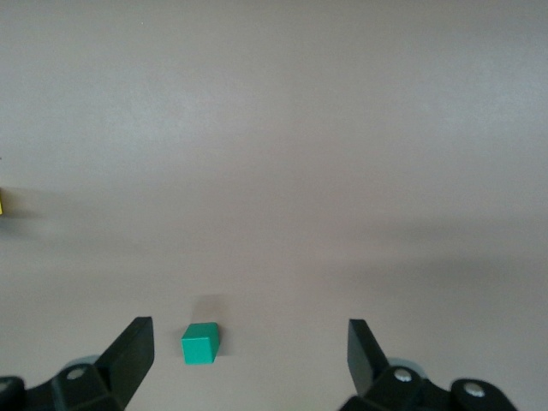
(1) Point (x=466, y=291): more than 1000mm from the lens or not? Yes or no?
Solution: no
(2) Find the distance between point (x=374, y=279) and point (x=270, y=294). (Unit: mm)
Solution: 180mm
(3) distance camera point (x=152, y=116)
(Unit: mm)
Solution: 535mm
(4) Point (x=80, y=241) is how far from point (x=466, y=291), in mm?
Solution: 672mm
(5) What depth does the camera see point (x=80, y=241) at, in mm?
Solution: 578mm
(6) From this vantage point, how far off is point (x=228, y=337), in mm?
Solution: 594mm
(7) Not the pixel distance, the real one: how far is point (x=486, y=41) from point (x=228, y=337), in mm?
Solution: 637mm
